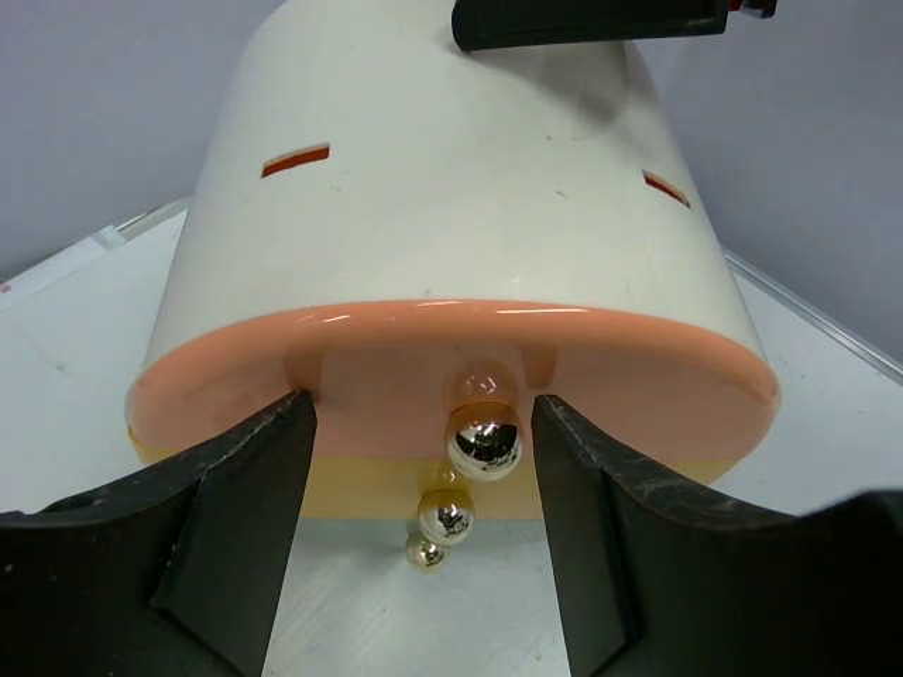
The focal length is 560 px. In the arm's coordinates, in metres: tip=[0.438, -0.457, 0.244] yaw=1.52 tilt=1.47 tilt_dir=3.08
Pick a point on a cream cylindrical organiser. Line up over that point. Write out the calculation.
Cream cylindrical organiser: pixel (433, 232)
Where the gripper would land: (420, 406)
Gap right in the picture ≈ -0.001 m
Gap up in the picture ≈ 0.031 m
Picture right, in the arm's axes = (cos(yaw), sin(yaw)) = (cos(1.52), sin(1.52)) = (0.051, 0.999)
Picture up, in the arm's axes = (-sin(yaw), cos(yaw)) = (-0.999, 0.051)
Move = gap right × picture right + gap up × picture up = -0.001 × (0.051, 0.999) + 0.031 × (-0.999, 0.051) = (-0.031, 0.001) m
Target = tip + move = (0.438, -0.457) + (-0.031, 0.001) = (0.407, -0.456) m
Distance to move = √((-0.031)² + 0.001²) = 0.031 m
Lined up before the move (within 0.02 m)? 0.031 ≥ 0.02, so no
